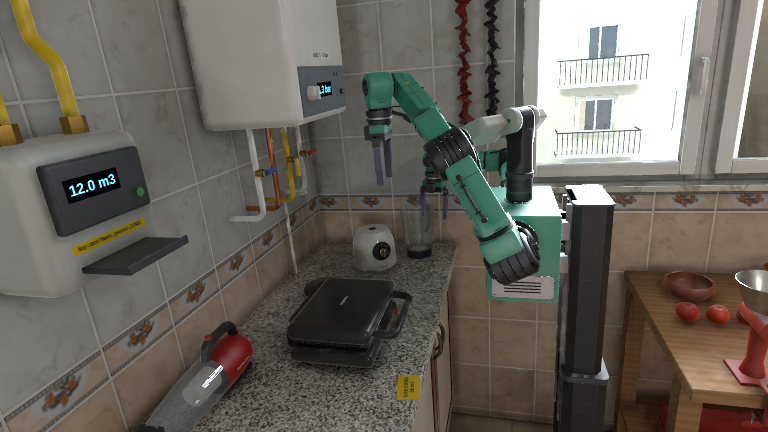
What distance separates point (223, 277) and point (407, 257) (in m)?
0.737

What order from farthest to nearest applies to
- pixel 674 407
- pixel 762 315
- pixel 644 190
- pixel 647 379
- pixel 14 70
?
pixel 647 379
pixel 644 190
pixel 674 407
pixel 762 315
pixel 14 70

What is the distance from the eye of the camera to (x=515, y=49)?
1.597 metres

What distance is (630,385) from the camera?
1815 mm

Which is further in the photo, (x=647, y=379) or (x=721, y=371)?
(x=647, y=379)

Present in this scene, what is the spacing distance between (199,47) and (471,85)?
967 millimetres

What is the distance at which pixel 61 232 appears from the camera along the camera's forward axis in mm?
667

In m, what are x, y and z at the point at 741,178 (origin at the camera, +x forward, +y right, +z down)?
(1.584, 1.281, -0.134)

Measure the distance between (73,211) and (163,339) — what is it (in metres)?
0.525

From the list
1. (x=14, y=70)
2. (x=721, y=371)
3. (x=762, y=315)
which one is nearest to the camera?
(x=14, y=70)

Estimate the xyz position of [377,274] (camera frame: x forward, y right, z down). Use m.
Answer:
(1.659, -0.024, 0.220)

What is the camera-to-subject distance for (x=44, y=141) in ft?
2.235

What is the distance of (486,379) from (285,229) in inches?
46.36

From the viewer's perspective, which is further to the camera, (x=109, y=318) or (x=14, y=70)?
(x=109, y=318)

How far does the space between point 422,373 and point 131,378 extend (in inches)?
26.63

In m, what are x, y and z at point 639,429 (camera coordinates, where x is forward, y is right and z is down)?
(1.719, 0.993, 0.830)

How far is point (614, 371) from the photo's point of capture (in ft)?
6.229

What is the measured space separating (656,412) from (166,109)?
6.817 feet

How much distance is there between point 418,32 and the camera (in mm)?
1660

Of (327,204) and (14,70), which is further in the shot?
(327,204)

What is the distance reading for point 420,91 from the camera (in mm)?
1029

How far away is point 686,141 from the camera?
1.555 meters

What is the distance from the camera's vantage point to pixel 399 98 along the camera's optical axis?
1.067m
